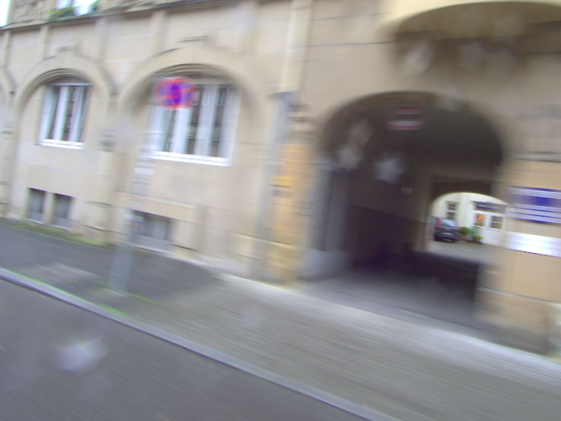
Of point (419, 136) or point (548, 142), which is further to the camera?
point (419, 136)

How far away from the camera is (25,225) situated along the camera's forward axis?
35.3 ft

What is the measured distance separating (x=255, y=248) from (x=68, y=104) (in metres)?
7.78

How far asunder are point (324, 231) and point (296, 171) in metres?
2.24

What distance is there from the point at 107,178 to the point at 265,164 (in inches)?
169

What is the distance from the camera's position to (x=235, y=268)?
699cm

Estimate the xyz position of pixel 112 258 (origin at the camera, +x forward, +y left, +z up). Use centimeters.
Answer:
(764, 313, -86)

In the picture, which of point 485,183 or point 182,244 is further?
point 485,183

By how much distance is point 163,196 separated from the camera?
8.59 m

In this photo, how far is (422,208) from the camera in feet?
53.2

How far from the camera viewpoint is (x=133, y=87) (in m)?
8.94

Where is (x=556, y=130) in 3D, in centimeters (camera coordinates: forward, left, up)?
(460, -343, 95)

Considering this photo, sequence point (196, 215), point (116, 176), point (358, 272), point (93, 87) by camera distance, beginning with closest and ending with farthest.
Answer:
point (196, 215), point (358, 272), point (116, 176), point (93, 87)

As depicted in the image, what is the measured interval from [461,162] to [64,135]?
12.7 m

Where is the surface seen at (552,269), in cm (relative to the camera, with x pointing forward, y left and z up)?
(447, -329, -68)

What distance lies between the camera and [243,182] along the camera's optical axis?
24.4 ft

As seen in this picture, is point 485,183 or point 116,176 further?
point 485,183

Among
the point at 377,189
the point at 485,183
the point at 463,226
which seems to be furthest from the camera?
the point at 463,226

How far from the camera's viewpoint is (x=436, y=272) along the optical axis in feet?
34.4

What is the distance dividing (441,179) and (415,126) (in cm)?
1213

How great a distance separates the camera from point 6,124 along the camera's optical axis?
11691mm

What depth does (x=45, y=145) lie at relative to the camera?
36.4 feet

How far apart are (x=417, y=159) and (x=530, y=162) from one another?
9650mm
